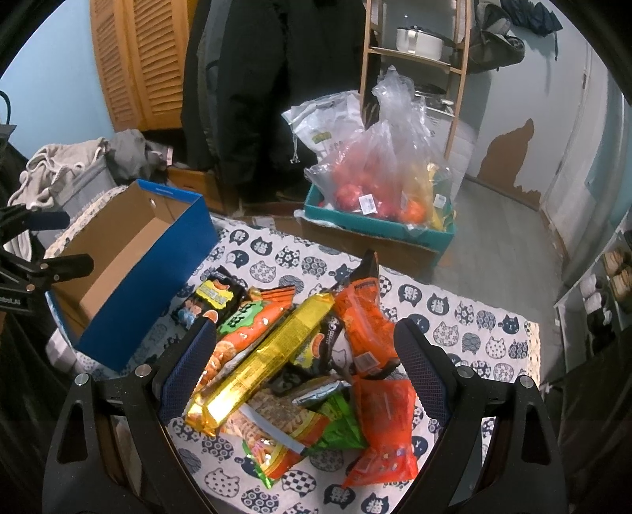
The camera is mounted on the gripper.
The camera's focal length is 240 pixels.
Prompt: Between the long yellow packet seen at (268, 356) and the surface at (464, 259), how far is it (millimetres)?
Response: 976

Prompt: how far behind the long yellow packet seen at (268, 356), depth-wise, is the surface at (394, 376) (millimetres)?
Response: 45

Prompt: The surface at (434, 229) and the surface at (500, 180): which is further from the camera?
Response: surface at (500, 180)

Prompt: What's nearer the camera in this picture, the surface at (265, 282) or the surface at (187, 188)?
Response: surface at (265, 282)

